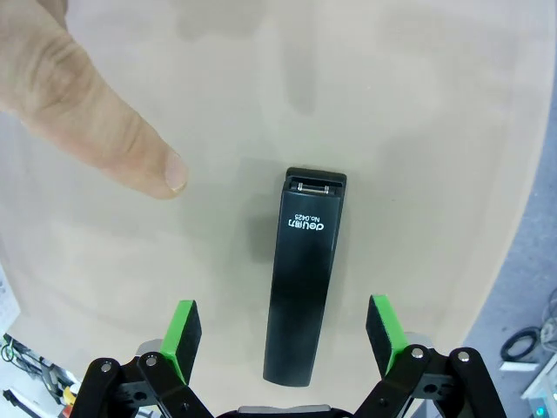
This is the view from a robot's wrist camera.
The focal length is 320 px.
camera to the stapler at x=305, y=279 distance pls
[millimetres] Roughly is fine. Tell me briefly. -> Maybe 147 mm.
camera to the point at x=466, y=401 distance pls
[millimetres] Roughly is fine. Tell me briefly. -> Maybe 78 mm.
camera to the point at x=327, y=226 distance pls
[millimetres] Roughly is fine. Tell me briefly. -> Maybe 140 mm.
camera to the point at x=209, y=141 distance pls
[millimetres] Roughly is fine. Tell me briefly. -> Maybe 173 mm.
camera to the point at x=531, y=373 distance pls
[millimetres] Roughly is fine. Tell me briefly. -> Maybe 1326 mm.
camera to the point at x=117, y=337 distance pls
[millimetres] Roughly is fine. Tell me briefly. -> Maybe 283 mm.
Tell me which of the point at x=114, y=397 and the point at x=318, y=64 is more distant from the lens. Answer in a sentence. -> The point at x=318, y=64 lies farther out.
